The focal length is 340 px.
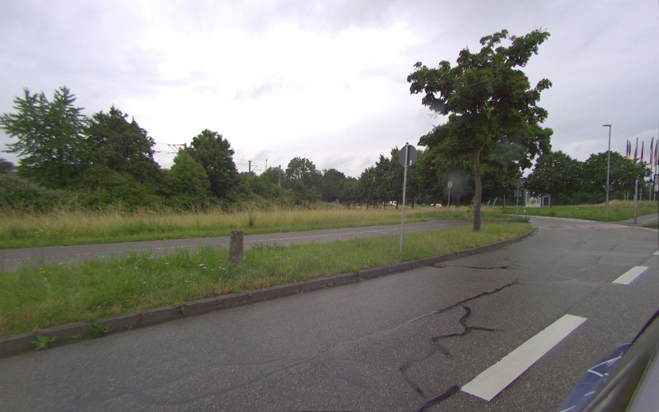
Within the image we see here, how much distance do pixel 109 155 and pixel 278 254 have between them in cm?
3310

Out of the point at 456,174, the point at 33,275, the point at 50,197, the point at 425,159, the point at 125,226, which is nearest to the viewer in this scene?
the point at 33,275

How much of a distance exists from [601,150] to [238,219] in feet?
309

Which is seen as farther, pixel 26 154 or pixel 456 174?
pixel 456 174

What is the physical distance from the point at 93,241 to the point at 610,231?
23417mm

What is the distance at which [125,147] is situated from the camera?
3648cm

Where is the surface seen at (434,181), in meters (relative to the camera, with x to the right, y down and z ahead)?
(14.70, -2.72, 45.83)

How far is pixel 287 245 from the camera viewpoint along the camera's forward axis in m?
9.35

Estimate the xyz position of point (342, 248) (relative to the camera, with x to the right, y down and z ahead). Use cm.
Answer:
(45, 120, 910)

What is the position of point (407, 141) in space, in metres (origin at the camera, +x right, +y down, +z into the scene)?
(2.22, -1.55, 9.12)

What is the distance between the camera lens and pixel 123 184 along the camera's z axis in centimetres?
3257

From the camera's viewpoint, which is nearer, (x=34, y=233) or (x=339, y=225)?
(x=34, y=233)

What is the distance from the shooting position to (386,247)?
30.5ft

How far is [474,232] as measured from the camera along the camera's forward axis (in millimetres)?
14463

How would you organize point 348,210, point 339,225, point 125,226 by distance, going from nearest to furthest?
1. point 125,226
2. point 339,225
3. point 348,210

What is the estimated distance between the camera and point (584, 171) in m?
79.0

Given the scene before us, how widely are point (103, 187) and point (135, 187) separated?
279 centimetres

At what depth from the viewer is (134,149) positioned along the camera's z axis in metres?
35.0

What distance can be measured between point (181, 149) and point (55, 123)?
14.8 m

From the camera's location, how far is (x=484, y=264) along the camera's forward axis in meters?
8.70

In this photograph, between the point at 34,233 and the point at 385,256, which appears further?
the point at 34,233

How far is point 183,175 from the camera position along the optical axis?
3791 cm

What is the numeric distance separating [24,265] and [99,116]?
123 ft
